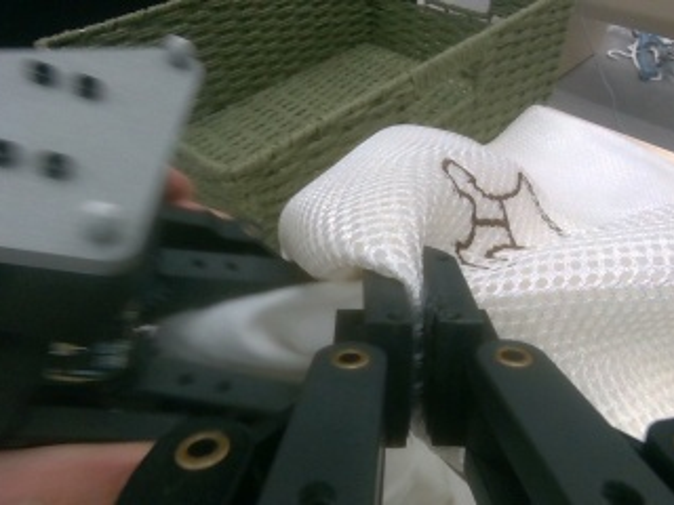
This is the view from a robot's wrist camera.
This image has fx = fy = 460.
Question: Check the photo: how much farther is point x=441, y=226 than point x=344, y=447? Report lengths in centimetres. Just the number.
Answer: 9

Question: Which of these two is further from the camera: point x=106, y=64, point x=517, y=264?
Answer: point x=517, y=264

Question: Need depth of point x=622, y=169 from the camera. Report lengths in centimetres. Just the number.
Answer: 36

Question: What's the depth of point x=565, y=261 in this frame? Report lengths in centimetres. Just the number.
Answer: 13

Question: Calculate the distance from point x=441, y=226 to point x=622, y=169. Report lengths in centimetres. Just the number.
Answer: 28

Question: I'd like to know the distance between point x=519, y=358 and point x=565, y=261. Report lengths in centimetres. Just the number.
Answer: 6

